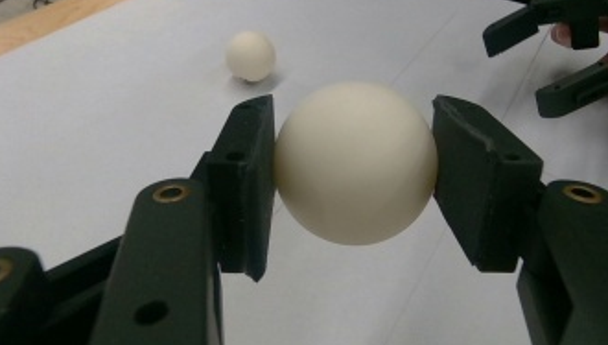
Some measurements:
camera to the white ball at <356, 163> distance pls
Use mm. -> Approximately 97 millimeters.
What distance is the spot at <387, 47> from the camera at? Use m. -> Its depth is about 0.37 meters.
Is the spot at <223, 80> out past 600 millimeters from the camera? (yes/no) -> No
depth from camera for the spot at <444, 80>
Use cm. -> Roughly 34 centimeters from the viewpoint.
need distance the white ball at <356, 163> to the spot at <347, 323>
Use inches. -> Roughly 5 inches in a straight line.
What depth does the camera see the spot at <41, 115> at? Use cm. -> The spot at <41, 115> sits about 31 centimeters away.
